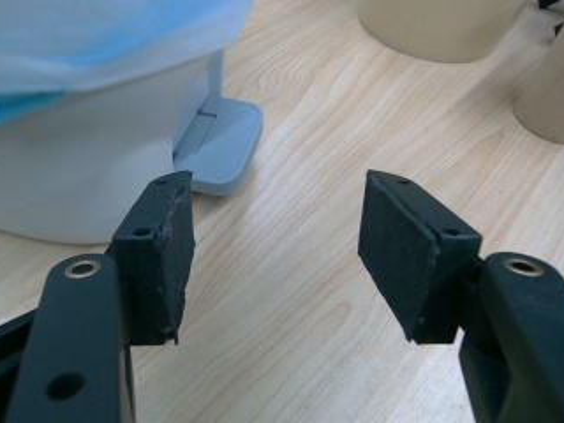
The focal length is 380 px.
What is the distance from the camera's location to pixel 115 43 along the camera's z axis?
4.40 inches

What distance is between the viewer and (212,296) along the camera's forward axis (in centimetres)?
19.3

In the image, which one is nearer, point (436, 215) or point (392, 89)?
point (436, 215)

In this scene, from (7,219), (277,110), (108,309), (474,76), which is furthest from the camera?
(474,76)

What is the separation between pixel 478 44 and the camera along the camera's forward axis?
1.106 feet

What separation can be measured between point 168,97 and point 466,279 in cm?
12.6

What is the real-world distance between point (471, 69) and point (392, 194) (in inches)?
12.04

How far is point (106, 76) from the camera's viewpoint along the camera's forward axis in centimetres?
11.6

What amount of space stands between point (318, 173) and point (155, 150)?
11.2cm

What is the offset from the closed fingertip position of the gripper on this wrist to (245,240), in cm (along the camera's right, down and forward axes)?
(-1.7, 2.1, 10.7)

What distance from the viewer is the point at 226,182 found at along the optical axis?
0.200 meters

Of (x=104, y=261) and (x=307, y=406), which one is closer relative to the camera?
(x=104, y=261)

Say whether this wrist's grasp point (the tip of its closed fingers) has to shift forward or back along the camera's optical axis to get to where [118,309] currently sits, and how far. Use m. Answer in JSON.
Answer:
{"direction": "back", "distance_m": 0.044}

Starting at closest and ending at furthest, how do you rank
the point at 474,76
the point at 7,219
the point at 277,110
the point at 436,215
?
the point at 436,215
the point at 7,219
the point at 277,110
the point at 474,76

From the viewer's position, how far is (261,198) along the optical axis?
23.3cm

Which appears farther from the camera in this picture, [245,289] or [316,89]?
[316,89]

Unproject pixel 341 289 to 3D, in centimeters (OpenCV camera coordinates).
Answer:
(3.1, 4.2, 20.6)

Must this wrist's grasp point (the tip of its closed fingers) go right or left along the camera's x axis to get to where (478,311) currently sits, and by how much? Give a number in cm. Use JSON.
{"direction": "right", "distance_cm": 4.2}

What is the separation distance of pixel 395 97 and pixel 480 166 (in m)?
0.083

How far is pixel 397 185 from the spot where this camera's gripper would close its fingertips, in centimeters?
3.4

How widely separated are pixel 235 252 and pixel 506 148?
214mm

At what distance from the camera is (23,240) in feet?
0.643

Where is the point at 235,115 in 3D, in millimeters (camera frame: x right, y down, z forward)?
(-28, -57, 227)

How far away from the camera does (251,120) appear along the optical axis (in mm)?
226

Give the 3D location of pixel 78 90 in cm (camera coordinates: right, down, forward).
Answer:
(-6.5, -3.8, 11.6)

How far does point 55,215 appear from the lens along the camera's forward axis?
0.179 metres

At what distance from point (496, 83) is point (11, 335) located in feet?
1.241
